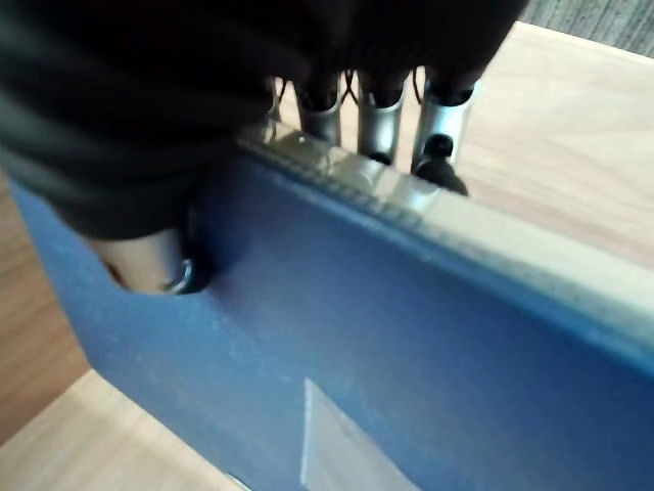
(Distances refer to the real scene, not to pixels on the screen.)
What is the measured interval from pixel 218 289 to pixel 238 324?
0.013 meters

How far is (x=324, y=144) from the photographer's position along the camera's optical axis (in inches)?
3.02

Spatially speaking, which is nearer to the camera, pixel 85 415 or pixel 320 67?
pixel 320 67

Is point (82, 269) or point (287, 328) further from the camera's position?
point (82, 269)

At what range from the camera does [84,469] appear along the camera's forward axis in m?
0.305

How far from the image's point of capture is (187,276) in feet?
0.281

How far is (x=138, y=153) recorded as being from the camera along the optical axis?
0.056m

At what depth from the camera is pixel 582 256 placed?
0.061 meters

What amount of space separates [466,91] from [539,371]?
0.077m

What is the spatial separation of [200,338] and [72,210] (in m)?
0.066

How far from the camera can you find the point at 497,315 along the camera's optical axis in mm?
60

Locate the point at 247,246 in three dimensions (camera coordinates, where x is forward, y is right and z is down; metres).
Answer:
(0.083, -0.017, -0.004)

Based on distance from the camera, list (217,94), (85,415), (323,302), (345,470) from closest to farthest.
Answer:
(217,94)
(323,302)
(345,470)
(85,415)

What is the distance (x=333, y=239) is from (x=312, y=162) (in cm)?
1.8

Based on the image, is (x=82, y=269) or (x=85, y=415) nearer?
(x=82, y=269)

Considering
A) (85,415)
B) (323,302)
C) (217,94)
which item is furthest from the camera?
(85,415)

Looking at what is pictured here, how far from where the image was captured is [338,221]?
2.62 inches

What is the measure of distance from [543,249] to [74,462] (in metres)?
0.416

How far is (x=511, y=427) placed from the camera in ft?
0.229

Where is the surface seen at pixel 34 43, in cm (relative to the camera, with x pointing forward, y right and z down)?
(4.2, -3.7, -2.9)

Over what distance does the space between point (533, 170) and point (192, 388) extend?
368 millimetres

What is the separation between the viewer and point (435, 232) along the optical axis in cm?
6.1

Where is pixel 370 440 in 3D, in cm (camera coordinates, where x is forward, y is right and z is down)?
(9.7, 1.7, 5.3)
